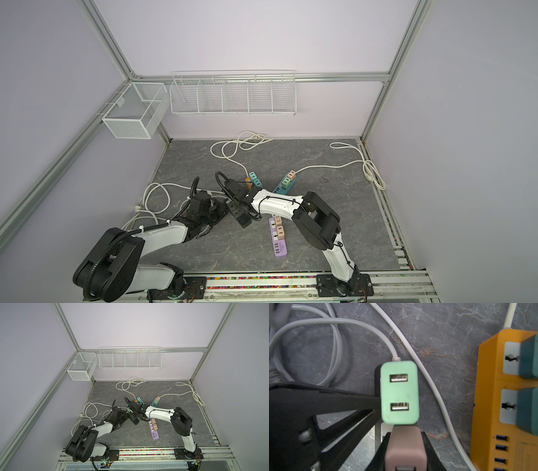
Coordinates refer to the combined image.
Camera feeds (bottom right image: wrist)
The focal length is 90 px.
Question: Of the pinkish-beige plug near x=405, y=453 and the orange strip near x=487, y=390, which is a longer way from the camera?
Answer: the orange strip

